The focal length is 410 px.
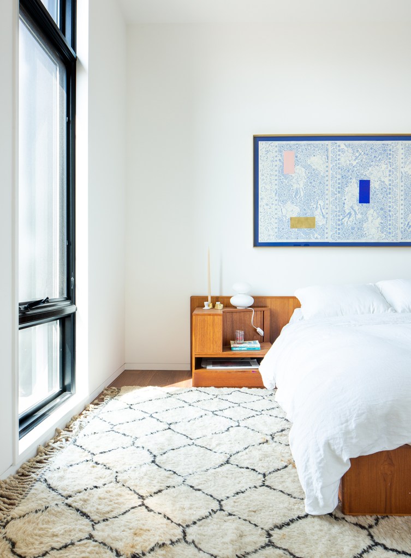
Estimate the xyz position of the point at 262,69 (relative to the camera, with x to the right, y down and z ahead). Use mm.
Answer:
(498, -1840, 3557)

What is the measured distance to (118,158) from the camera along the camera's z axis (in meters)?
3.31

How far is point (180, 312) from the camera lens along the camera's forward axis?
11.7 ft

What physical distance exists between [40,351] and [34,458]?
0.59m

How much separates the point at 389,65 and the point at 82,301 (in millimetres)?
3249

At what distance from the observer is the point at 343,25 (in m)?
3.53

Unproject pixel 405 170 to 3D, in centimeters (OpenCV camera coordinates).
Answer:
(172, -94, 349)

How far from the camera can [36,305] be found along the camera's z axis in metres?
2.06

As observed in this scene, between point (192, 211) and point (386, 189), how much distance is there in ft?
5.51

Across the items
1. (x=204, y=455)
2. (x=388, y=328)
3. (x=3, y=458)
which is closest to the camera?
(x=3, y=458)

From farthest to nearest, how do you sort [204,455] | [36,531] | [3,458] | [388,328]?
[388,328] → [204,455] → [3,458] → [36,531]

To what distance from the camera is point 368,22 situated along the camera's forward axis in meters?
3.52

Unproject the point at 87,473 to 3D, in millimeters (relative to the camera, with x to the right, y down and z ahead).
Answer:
(-502, 828, 1726)

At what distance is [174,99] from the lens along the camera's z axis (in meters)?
3.57

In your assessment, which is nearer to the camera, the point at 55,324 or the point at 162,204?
the point at 55,324

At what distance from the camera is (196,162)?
11.7 feet

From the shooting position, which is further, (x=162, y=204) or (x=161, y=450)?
(x=162, y=204)

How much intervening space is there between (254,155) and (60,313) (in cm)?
215

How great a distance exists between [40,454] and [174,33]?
346 cm

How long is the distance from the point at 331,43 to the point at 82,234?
2760 millimetres

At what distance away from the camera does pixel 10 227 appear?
65.7 inches

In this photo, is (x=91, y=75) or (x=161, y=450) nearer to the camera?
(x=161, y=450)

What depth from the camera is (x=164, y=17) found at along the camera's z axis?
3.48 metres
